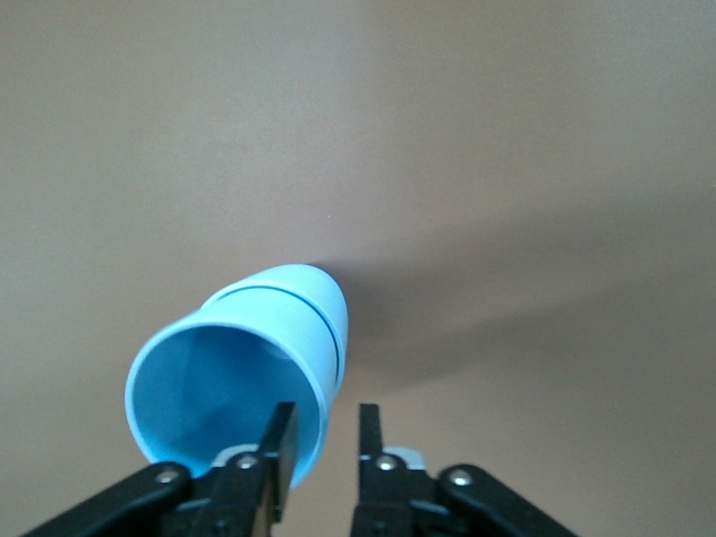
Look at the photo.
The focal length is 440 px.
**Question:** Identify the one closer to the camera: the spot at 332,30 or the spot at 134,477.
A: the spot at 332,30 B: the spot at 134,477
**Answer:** B

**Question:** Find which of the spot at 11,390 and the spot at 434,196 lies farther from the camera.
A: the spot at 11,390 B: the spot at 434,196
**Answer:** A

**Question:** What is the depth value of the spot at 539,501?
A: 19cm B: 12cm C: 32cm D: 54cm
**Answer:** C

